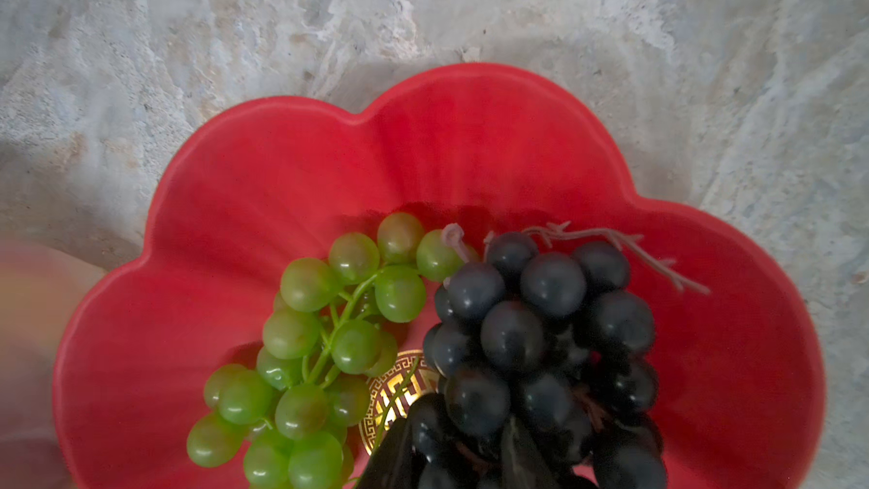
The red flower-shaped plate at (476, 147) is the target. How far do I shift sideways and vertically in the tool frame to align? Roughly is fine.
Right 1 cm, up 6 cm.
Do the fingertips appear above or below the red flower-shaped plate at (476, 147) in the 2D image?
Below.
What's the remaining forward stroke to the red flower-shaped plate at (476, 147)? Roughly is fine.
Roughly 5 cm.
